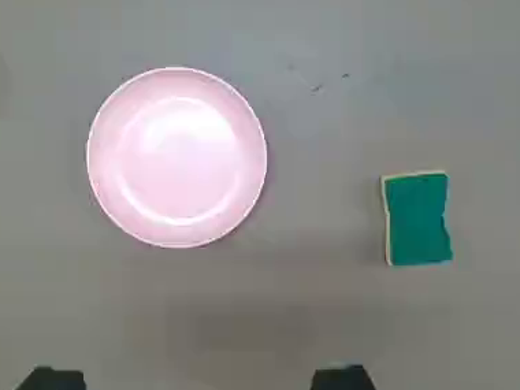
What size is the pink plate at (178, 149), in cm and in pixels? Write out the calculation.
Physical span ≈ 19.8 cm
Edge pixels: (176, 67), (176, 247)
Span in the image = 247 - 67 = 180 px
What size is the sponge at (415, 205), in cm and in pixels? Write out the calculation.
Physical span ≈ 10.2 cm
Edge pixels: (413, 172), (420, 264)
Span in the image = √((420 - 413)² + (264 - 172)²) = 92 px
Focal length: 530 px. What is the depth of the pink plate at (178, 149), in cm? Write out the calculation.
Depth = focal length · physical span / span in the image = 530 · 19.8 / 180 = 58.3 cm
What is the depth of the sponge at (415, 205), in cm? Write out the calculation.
Depth = focal length · physical span / span in the image = 530 · 10.2 / 92 = 58.8 cm
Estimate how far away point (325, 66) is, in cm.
58.7
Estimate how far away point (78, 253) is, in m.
0.620
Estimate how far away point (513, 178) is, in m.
0.599
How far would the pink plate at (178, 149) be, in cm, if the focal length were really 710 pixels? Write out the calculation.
Depth = focal length · physical span / span in the image = 710 · 19.8 / 180 = 78.1 cm
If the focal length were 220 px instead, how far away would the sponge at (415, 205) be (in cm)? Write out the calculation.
Depth = focal length · physical span / span in the image = 220 · 10.2 / 92 = 24.4 cm
